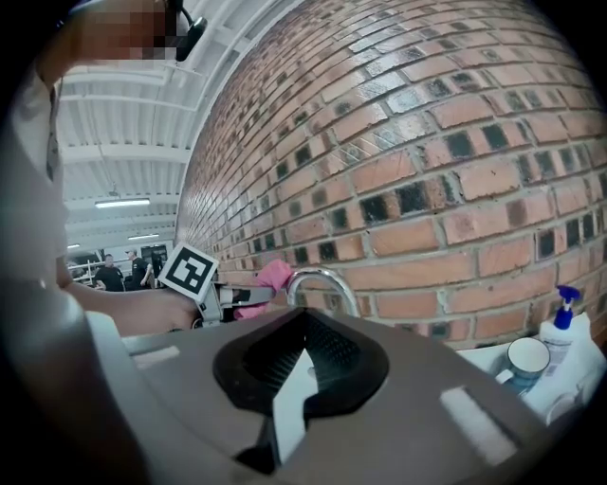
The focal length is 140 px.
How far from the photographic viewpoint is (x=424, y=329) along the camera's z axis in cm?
19.3

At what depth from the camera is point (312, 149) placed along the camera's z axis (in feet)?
1.00

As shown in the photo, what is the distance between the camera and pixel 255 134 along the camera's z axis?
1.447 ft

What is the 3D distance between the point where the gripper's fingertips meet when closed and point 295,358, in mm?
42

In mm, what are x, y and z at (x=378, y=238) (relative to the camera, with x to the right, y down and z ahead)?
(132, -2, 241)

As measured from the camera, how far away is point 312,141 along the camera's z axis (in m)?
0.30

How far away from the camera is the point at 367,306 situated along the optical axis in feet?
0.87

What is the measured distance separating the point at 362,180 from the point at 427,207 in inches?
4.79

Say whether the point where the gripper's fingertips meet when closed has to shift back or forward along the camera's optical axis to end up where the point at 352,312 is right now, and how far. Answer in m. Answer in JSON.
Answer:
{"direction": "forward", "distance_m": 0.096}

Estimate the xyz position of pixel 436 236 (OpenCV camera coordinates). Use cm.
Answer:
(20.7, -0.5, 17.9)

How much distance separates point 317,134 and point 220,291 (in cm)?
37.7

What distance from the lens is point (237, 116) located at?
20.94 inches

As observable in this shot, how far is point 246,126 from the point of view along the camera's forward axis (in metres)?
0.48

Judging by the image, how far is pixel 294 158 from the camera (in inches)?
13.44

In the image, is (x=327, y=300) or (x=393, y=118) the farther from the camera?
(x=327, y=300)

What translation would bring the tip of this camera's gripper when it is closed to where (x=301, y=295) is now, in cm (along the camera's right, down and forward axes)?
(-0.5, 10.1, 27.4)

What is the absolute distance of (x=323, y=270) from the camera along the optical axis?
0.745 ft

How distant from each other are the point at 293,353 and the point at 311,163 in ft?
1.13

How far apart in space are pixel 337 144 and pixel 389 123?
111 mm

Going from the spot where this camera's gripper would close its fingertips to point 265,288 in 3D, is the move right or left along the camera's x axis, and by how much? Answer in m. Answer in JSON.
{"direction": "left", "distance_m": 0.068}

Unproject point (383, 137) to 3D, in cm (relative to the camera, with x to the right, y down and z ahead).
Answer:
(14.1, -18.4, 20.8)

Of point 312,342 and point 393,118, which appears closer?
point 312,342

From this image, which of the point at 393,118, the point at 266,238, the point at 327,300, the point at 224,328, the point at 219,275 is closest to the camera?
the point at 224,328

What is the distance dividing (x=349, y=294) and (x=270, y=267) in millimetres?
157

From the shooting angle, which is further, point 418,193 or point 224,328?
point 418,193

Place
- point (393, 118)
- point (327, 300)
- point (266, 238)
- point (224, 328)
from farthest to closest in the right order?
point (266, 238)
point (327, 300)
point (393, 118)
point (224, 328)

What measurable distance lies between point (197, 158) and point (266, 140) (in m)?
1.24
